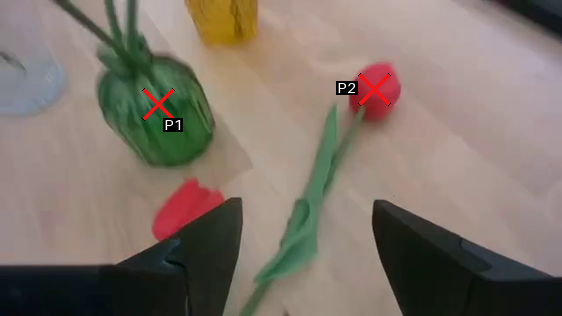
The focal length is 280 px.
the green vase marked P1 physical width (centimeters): 6
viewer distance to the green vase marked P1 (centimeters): 16
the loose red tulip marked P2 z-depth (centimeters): 20
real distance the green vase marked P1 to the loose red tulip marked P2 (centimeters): 14
